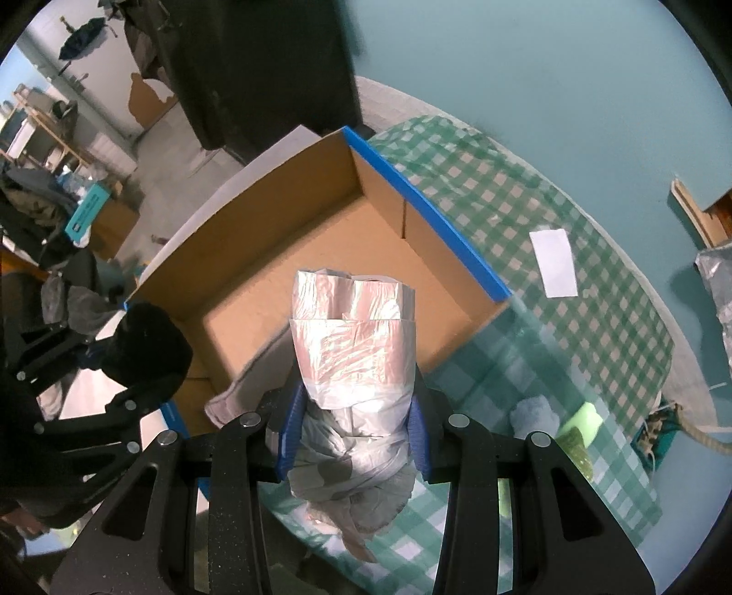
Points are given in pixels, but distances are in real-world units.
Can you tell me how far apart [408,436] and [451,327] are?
21.8 cm

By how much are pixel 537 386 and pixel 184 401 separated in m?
0.385

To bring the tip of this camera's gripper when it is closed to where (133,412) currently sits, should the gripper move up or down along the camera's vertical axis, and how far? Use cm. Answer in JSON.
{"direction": "down", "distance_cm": 2.7}

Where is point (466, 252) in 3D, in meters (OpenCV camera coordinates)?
(0.087, -0.034, 0.204)

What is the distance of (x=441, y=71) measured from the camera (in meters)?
0.570

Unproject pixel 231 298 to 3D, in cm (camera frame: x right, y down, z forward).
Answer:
(-15.7, 0.2, 33.6)

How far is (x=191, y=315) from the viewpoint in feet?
1.102

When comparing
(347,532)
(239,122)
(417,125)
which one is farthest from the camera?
(417,125)

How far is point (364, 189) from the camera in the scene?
330mm

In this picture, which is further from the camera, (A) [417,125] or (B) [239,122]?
(A) [417,125]

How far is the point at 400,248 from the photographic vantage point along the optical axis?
0.323 m

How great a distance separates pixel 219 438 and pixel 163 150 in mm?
2320

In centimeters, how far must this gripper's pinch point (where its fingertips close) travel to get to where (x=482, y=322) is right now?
11.0

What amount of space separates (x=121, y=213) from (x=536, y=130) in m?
2.048

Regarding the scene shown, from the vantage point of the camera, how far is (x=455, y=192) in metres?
0.697

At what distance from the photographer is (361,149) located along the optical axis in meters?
0.249

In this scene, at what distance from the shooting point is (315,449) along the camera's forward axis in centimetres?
9.0

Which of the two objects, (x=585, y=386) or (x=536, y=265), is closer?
(x=585, y=386)

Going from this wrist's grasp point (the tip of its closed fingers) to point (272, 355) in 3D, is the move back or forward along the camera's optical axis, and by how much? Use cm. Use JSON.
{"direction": "forward", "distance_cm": 14.0}

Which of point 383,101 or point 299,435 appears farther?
point 383,101

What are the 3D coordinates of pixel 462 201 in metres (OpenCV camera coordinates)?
(0.291, -0.256, 0.689)

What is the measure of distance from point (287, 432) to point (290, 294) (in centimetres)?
26.4

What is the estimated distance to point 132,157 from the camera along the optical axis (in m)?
1.511

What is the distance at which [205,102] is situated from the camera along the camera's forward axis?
61.3 cm

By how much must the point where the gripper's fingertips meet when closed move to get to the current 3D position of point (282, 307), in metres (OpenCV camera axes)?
(-0.085, -0.023, 0.195)

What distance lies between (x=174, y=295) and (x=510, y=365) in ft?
1.293

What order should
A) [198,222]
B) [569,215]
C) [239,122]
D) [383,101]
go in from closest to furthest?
[198,222]
[569,215]
[239,122]
[383,101]
